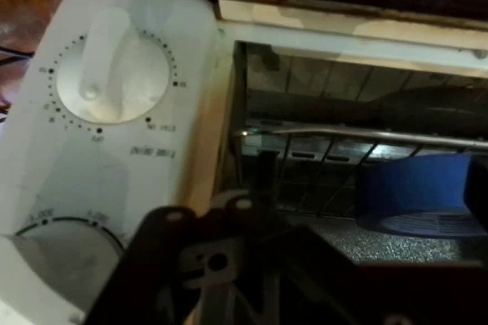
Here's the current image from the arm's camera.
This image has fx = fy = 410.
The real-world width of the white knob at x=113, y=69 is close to 3.9 centimeters.
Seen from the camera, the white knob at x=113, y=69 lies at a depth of 13.8 centimeters.
